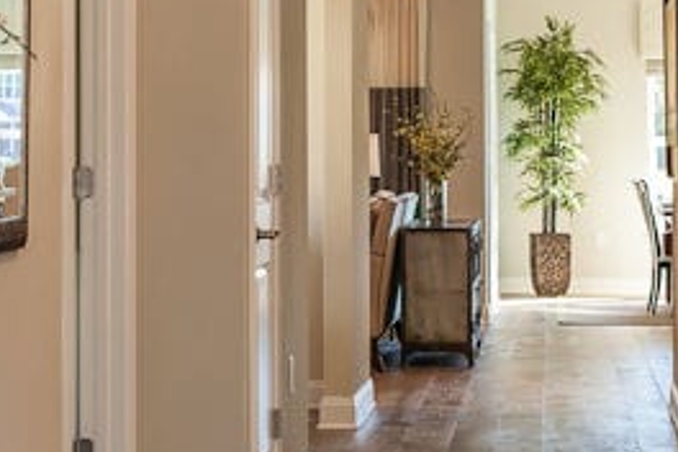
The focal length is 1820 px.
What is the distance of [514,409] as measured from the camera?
28.9 ft

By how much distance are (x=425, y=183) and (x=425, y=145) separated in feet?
3.14

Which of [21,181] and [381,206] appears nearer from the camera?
[21,181]

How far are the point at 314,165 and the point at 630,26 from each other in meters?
8.22

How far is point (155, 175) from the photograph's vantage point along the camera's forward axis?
5.22 m

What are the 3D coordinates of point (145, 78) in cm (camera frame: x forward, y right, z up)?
(521, -56, 42)

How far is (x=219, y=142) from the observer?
522 centimetres

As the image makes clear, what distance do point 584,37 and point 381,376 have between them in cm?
669

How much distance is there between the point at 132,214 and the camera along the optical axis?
5138 mm

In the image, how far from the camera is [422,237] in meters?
10.6

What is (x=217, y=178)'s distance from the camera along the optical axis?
522 cm

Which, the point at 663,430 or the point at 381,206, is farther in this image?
the point at 381,206

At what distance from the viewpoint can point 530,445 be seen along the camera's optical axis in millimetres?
7712

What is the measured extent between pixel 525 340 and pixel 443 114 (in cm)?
203

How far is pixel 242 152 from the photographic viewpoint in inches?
206

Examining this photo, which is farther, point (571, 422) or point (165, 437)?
point (571, 422)

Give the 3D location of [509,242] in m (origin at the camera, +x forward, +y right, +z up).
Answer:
(16.04, 1.48, -0.15)

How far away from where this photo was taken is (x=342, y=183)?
27.4 ft

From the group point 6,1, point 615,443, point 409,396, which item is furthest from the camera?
point 409,396

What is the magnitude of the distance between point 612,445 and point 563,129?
800 cm

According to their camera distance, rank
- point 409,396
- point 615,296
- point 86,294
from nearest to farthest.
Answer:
point 86,294 → point 409,396 → point 615,296

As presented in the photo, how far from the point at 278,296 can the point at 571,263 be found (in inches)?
402

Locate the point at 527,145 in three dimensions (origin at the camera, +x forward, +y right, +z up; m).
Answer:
(15.44, 1.57, 0.68)
